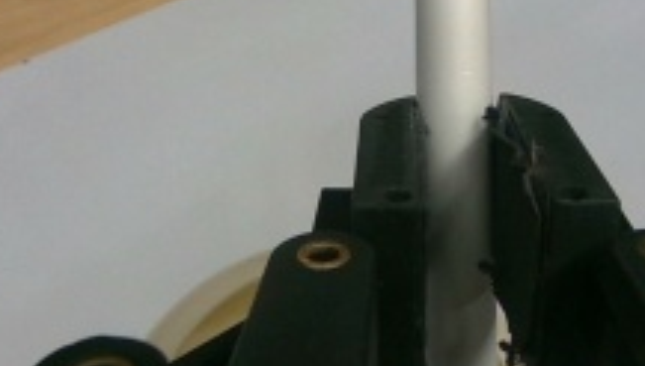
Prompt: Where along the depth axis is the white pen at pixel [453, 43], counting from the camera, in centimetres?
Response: 8.7 cm

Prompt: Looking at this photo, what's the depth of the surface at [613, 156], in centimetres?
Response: 32.2 cm

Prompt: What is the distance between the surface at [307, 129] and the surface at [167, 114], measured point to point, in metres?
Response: 0.069 m

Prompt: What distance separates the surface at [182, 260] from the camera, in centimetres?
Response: 27.8 cm

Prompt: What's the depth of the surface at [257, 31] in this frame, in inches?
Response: 14.6 in

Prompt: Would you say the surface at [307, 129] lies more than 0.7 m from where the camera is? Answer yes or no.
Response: No

